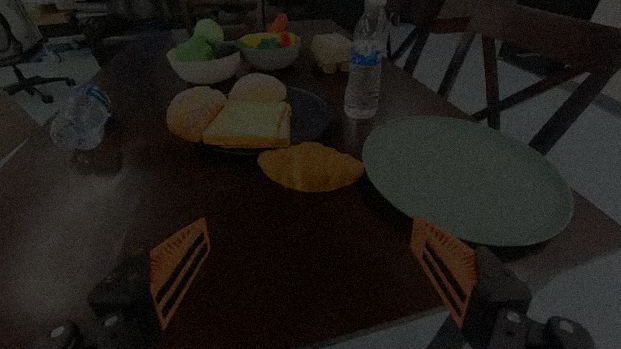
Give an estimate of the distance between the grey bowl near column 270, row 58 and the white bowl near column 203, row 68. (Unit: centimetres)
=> 15.8
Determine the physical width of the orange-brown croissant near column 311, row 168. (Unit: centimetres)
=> 6.5
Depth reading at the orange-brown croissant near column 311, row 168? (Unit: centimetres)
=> 32.0
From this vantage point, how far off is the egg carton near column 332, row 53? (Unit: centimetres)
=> 62.1
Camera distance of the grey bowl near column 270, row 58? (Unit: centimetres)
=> 61.9
